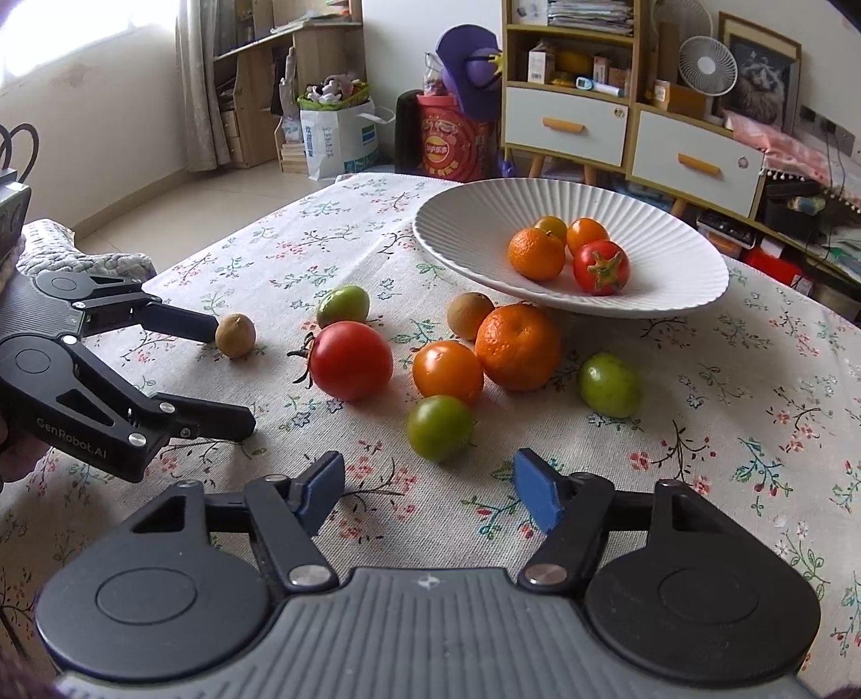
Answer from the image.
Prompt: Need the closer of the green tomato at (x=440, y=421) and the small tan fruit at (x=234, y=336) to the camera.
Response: green tomato

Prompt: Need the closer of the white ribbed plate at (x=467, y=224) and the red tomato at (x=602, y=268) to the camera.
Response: red tomato

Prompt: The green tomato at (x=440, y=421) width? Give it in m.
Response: 0.027

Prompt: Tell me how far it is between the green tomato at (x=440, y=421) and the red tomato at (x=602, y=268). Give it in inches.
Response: 5.3

